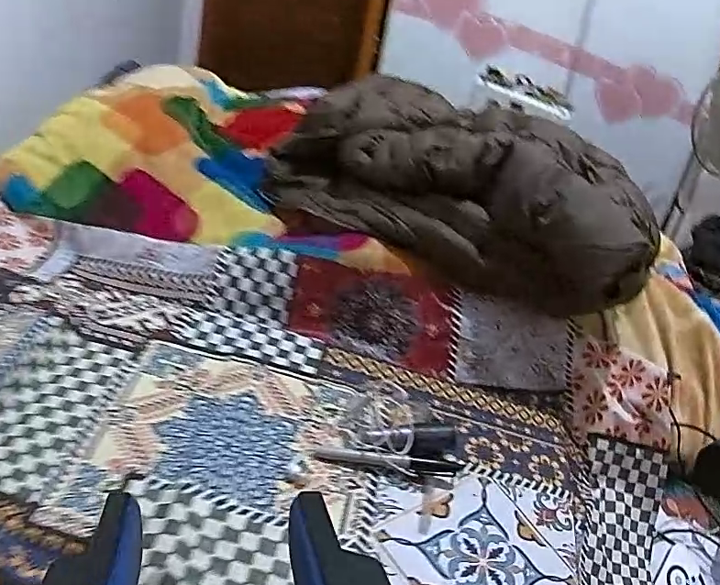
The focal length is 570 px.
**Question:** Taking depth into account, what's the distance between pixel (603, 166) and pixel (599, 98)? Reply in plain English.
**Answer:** Somewhere around 1479 mm.

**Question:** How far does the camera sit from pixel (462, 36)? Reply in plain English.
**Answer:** Maybe 2079 mm.

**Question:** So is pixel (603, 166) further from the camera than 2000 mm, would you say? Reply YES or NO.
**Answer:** NO

